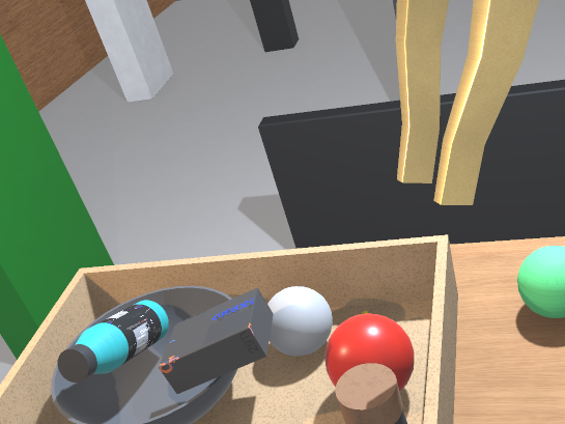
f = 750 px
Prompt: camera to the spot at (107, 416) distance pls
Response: Around 0.701 m

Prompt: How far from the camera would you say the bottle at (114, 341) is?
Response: Around 0.665 m

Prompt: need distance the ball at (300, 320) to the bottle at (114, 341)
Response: Around 0.165 m

